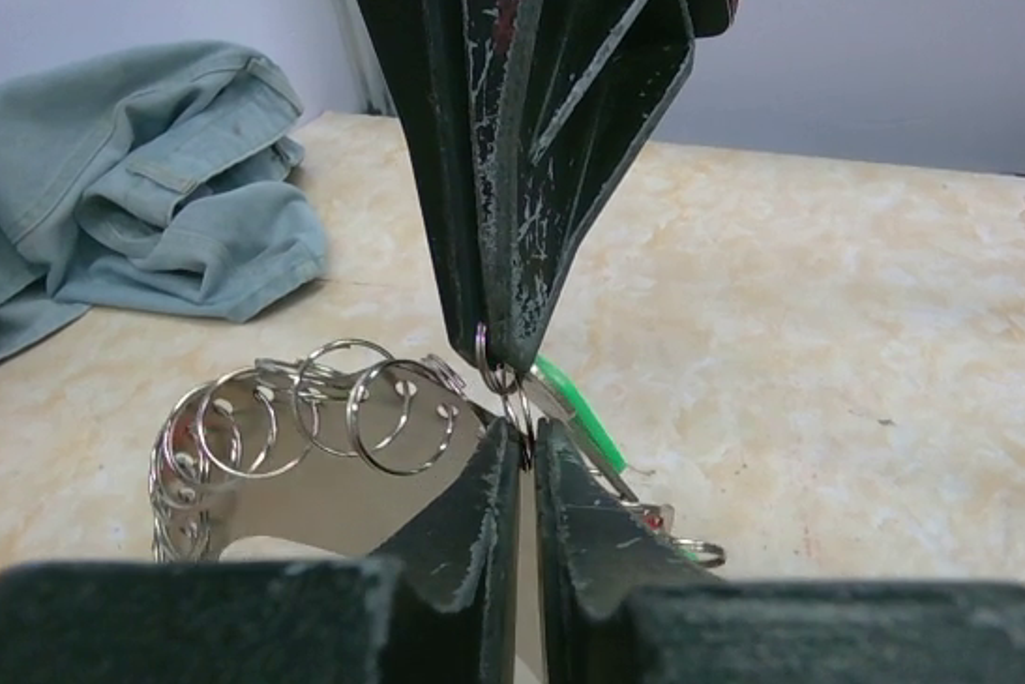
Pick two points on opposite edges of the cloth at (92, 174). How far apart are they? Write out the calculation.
True span ≈ 17.3 cm
Endpoints: (68, 65), (122, 307)
Span in the image = √((122 − 68)² + (307 − 65)²) = 248 px
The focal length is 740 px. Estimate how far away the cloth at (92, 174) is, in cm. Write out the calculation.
Depth = focal length × true span / span in the image = 740 × 17.3 / 248 = 51.6 cm
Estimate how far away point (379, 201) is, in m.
0.619
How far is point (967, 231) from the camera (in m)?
0.472
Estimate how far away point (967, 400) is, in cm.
35.9
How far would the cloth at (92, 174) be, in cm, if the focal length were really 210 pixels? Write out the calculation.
Depth = focal length × true span / span in the image = 210 × 17.3 / 248 = 14.6 cm
